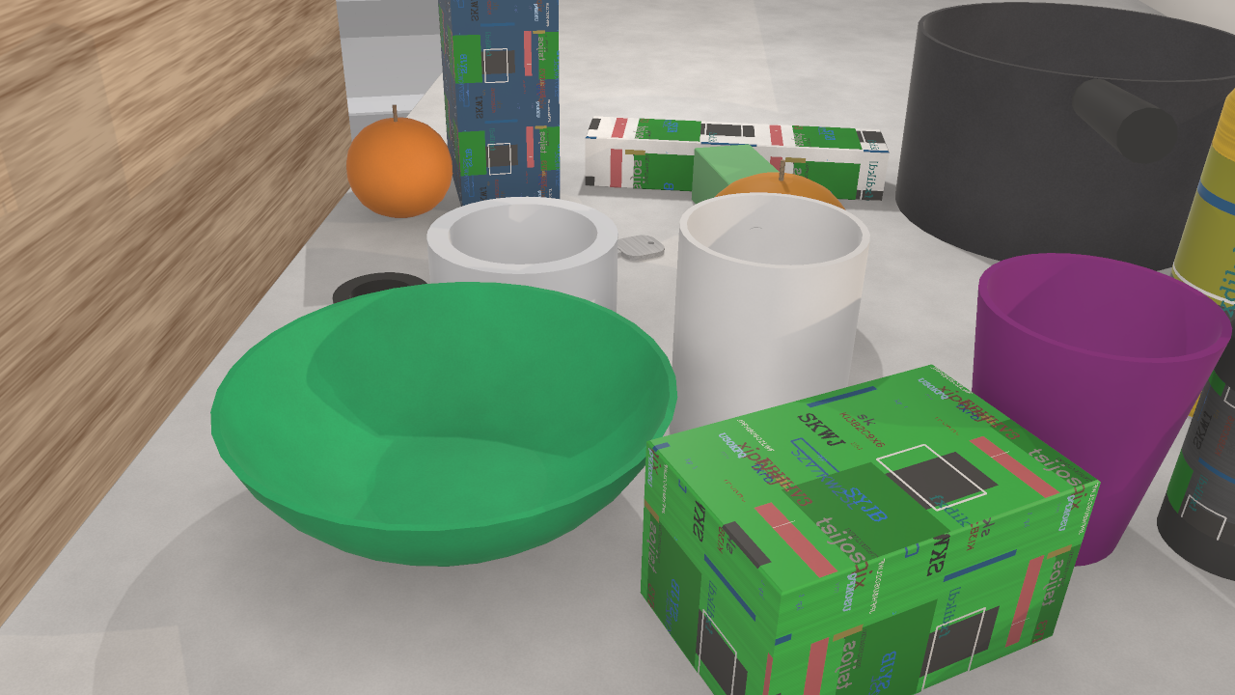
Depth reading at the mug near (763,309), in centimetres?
39.2 centimeters

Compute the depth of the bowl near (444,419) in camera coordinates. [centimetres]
45.7 centimeters

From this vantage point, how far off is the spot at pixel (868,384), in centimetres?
37.0 centimeters

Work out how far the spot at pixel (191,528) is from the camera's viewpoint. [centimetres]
39.8 centimeters

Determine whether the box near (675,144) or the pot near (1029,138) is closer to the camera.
the pot

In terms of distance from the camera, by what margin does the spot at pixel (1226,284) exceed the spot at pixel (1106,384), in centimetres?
11.1 centimeters

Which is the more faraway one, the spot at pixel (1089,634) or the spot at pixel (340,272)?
the spot at pixel (340,272)

